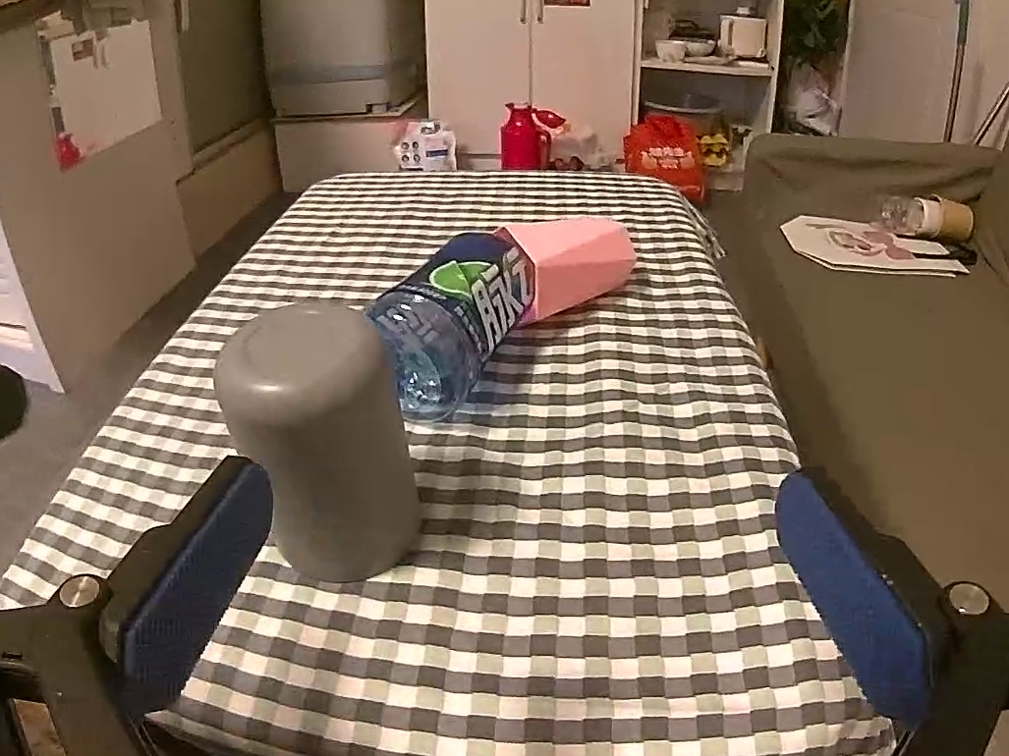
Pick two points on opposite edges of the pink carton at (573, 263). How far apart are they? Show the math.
True size ≈ 5.7 cm
Opposite edges: (564, 219), (582, 305)
Apparent size = √((582 - 564)² + (305 - 219)²) = 88 px
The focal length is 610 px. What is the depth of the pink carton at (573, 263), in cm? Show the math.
Distance from the camera = focal length · true size / apparent size = 610 · 5.7 / 88 = 39.5 cm
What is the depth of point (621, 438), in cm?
30.0
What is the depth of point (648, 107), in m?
1.985
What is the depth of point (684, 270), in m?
0.460
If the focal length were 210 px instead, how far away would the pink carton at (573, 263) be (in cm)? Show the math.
Distance from the camera = focal length · true size / apparent size = 210 · 5.7 / 88 = 13.6 cm
